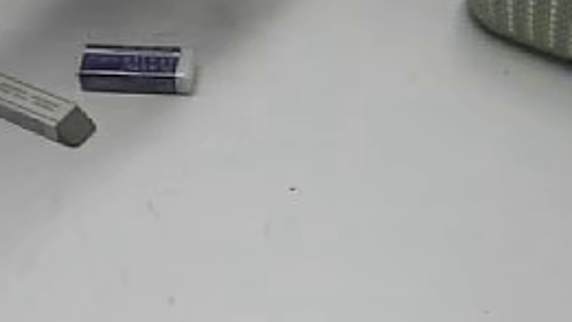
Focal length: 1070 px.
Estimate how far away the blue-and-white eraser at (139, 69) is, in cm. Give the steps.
Real size ~ 5.0 cm
Opposite edges: (79, 67), (195, 71)
Apparent size = sqrt((195 - 79)**2 + (71 - 67)**2) = 116 px
Distance = focal length * real size / apparent size = 1070 * 5.0 / 116 = 46.1 cm
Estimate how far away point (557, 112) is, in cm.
48.2
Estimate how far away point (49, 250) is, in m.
0.422
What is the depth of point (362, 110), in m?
0.477
